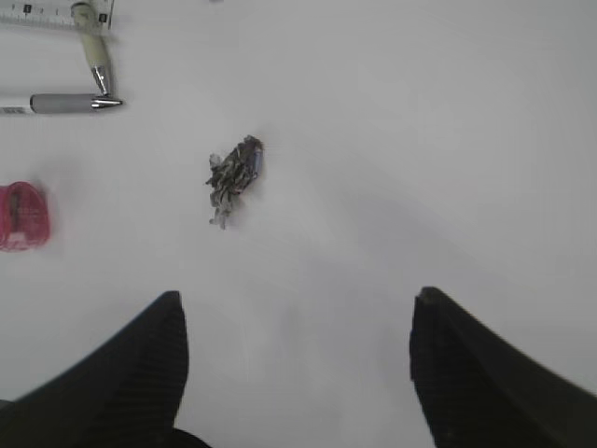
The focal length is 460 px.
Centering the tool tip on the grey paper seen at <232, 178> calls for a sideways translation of 3.4 centimeters left.
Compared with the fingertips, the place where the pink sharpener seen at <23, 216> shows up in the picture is higher.
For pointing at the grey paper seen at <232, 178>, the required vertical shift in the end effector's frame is down.
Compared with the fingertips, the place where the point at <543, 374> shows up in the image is lower.
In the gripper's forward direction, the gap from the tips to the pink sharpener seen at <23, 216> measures 15.2 centimeters.
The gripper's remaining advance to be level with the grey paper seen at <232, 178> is 14.8 centimeters.
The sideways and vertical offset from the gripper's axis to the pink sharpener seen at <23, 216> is 15.9 centimeters left and 4.6 centimeters down.
